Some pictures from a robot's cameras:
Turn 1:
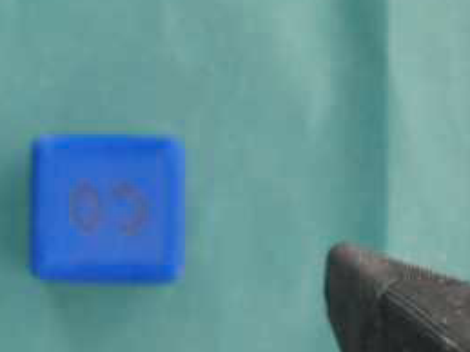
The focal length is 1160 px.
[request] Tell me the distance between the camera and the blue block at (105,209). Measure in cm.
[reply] 29.9 cm
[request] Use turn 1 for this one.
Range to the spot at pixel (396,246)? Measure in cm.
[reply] 35.1 cm
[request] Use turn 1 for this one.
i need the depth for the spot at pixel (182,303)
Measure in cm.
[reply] 34.2 cm
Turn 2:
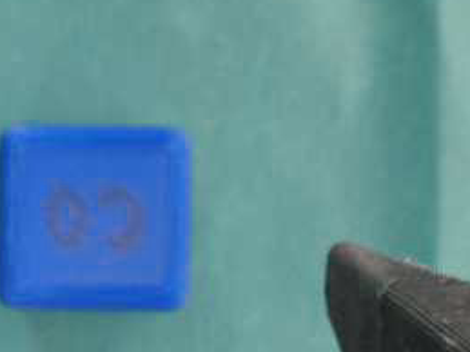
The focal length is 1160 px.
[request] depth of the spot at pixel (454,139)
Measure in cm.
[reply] 29.2 cm
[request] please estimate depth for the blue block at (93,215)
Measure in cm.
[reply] 23.8 cm
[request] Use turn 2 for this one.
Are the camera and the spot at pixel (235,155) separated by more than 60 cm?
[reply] No
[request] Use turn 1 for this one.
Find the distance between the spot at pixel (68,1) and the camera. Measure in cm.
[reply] 34.3 cm
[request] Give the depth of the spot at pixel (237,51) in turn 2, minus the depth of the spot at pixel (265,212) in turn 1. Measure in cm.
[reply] -6.1 cm
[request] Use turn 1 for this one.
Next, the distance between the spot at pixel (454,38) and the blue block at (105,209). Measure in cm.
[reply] 12.5 cm
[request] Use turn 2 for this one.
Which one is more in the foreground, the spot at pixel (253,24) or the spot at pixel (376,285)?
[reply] The spot at pixel (376,285)
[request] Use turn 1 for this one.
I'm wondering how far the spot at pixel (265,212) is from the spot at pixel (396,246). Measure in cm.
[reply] 4.0 cm
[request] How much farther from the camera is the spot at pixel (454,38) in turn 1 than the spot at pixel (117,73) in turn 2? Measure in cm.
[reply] 7.5 cm
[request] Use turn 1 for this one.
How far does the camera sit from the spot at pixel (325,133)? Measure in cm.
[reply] 35.1 cm
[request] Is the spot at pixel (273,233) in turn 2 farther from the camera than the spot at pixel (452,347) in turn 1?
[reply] Yes
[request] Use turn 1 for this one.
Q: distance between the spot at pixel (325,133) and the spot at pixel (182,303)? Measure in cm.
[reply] 6.6 cm
